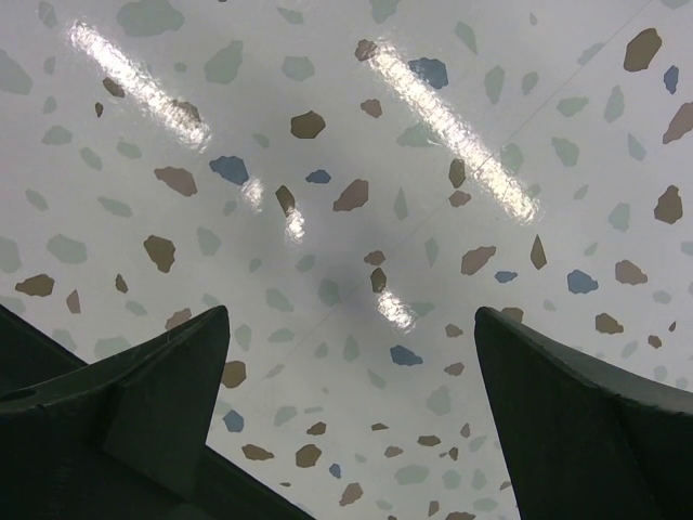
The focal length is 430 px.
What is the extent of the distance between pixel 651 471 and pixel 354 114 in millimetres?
174

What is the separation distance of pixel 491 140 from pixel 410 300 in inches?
3.52

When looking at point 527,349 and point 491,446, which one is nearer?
point 527,349

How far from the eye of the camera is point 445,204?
212mm

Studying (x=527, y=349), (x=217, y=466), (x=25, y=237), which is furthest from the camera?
(x=217, y=466)

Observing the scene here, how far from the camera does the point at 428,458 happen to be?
10.32 inches

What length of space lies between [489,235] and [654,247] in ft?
0.292

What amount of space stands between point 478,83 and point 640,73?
0.076m

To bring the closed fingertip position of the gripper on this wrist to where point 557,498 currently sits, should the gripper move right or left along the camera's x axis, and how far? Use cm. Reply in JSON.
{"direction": "right", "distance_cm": 4.4}

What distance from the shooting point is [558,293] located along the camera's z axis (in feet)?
0.750

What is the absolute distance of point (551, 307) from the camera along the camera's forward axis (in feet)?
0.759

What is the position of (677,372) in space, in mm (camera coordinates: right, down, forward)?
(189, 62, 247)

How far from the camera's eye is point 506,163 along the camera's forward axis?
0.676 ft

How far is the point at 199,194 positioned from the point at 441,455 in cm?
20.6

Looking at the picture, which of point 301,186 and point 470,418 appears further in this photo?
point 470,418

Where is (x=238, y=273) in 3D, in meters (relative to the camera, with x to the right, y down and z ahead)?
(-0.060, 0.004, 0.220)

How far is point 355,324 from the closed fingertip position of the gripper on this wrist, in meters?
0.083

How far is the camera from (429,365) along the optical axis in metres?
0.241

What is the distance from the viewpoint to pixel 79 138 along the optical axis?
0.645ft

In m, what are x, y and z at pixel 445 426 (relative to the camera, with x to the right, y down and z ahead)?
(0.054, 0.096, 0.255)

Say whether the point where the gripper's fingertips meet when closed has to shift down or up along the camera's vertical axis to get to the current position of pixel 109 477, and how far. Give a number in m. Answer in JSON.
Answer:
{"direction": "down", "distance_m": 0.021}

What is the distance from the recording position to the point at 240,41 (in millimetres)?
186

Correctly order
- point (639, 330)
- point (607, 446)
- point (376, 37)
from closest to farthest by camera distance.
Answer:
point (607, 446), point (376, 37), point (639, 330)

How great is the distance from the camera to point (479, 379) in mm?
245

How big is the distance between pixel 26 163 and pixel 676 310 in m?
0.344

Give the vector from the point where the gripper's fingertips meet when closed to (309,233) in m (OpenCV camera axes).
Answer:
(-0.022, -0.035, 0.065)

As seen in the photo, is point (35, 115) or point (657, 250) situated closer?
point (35, 115)
